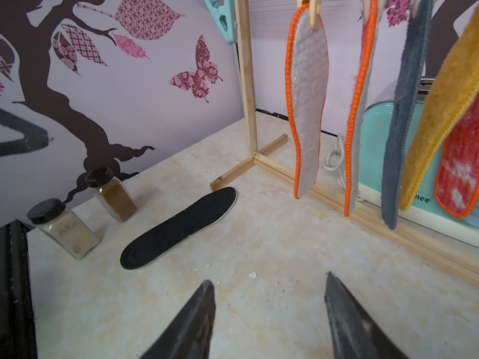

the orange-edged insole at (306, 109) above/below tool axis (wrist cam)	Up by 5 cm
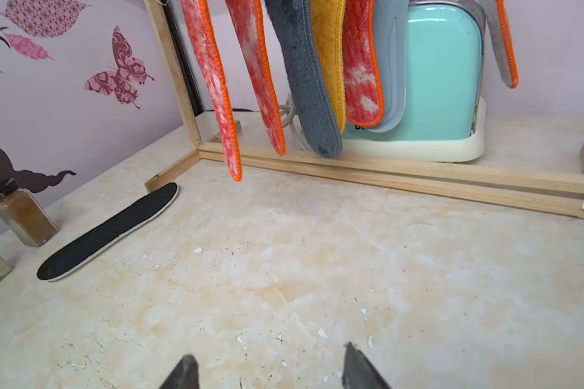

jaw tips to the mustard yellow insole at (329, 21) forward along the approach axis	27 cm
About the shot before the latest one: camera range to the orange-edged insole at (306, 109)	20 cm
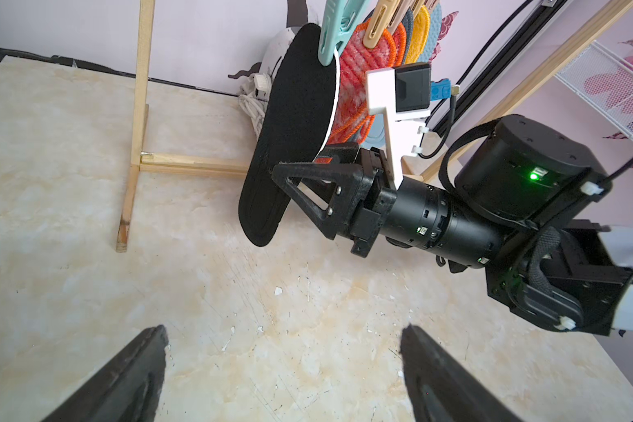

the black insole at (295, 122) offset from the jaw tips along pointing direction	20 cm
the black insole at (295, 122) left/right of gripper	Right
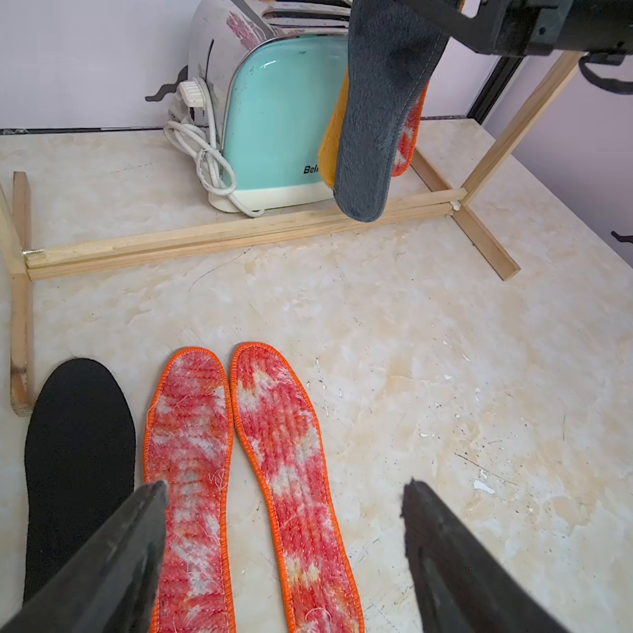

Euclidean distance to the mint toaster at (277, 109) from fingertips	38 cm
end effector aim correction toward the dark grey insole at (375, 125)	Right by 9 cm, up by 8 cm
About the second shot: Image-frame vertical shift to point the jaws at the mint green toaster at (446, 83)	Up
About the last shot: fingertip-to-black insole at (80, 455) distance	25 cm
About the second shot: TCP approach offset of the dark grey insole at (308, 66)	27 cm
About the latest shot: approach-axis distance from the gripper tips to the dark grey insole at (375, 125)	29 cm
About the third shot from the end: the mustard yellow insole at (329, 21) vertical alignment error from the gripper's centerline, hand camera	Up by 11 cm
